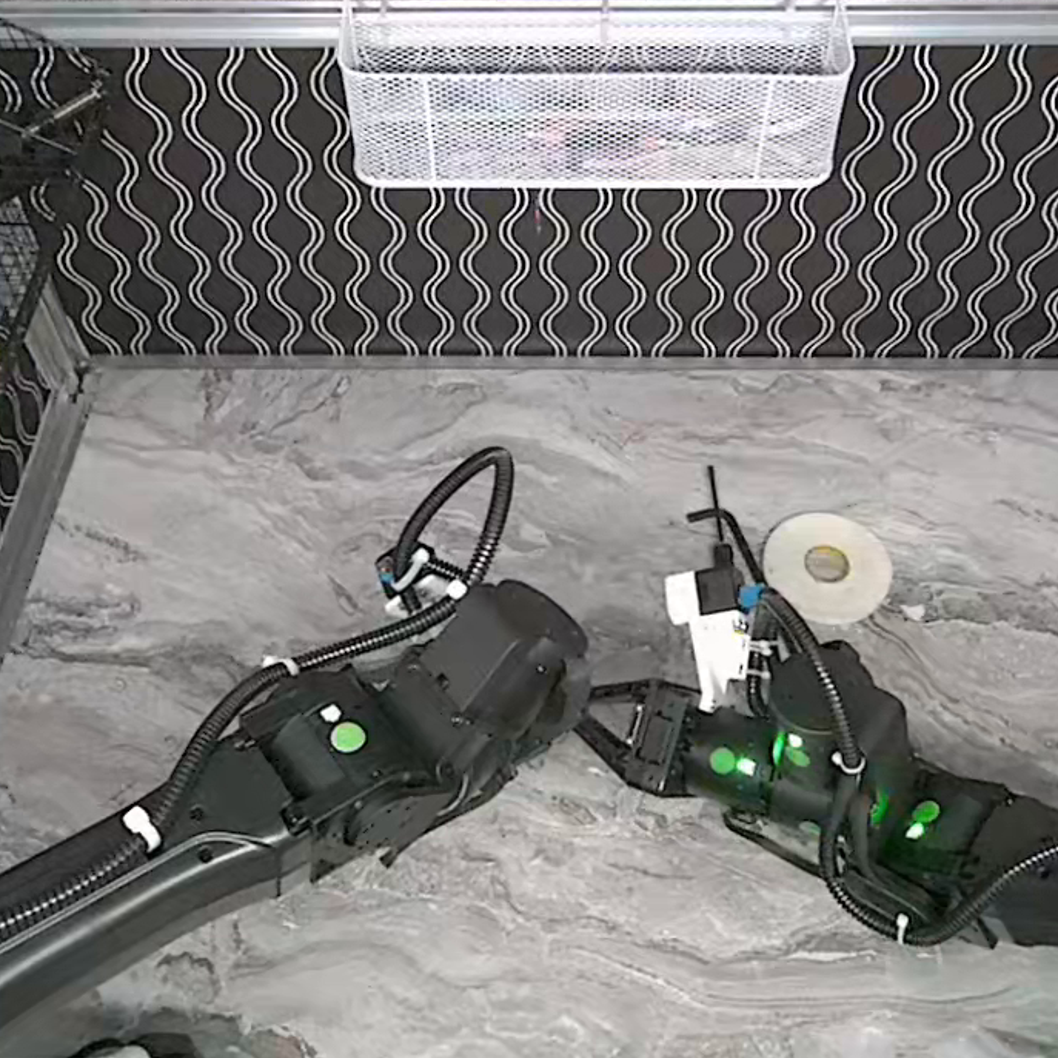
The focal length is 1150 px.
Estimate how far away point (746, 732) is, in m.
0.691
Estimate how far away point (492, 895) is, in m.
0.878
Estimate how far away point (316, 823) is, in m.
0.490
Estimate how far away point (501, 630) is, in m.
0.547
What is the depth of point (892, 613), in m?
1.033
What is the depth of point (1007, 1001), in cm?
83.0
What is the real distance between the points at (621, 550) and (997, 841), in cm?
52.2
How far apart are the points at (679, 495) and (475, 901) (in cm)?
43.1
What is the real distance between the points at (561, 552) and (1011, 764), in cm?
42.5
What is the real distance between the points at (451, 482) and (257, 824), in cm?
22.0
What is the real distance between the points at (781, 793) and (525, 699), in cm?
18.9
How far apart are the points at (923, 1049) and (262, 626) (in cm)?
62.7
